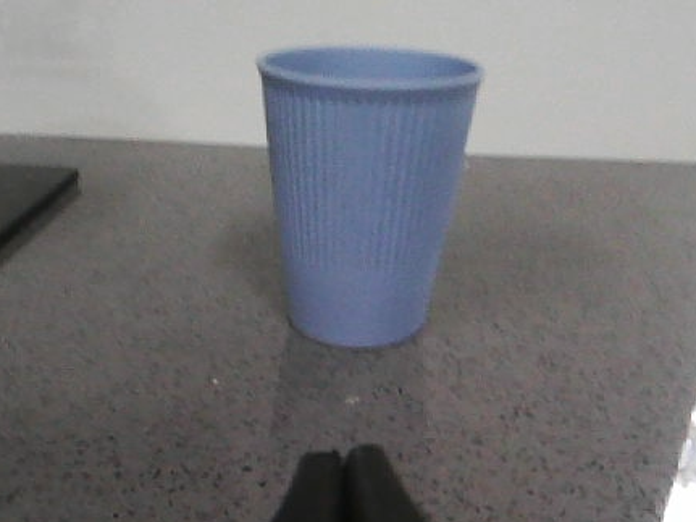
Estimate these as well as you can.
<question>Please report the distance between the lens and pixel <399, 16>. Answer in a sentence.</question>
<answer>Seen from the camera, pixel <399, 16> lies at a depth of 543 millimeters.</answer>
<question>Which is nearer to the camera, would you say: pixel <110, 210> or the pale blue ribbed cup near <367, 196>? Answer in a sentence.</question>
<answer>Between pixel <110, 210> and the pale blue ribbed cup near <367, 196>, the lens is nearest to the pale blue ribbed cup near <367, 196>.</answer>
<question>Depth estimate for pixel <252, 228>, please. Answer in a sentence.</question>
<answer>In camera coordinates, pixel <252, 228> has a depth of 430 millimeters.</answer>
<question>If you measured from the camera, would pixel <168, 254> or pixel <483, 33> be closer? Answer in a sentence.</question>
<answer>Measured from the camera, the closer of pixel <168, 254> and pixel <483, 33> is pixel <168, 254>.</answer>
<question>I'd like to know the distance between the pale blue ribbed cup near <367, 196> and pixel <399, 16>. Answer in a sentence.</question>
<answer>Measured point to point, the pale blue ribbed cup near <367, 196> and pixel <399, 16> are 308 millimeters apart.</answer>
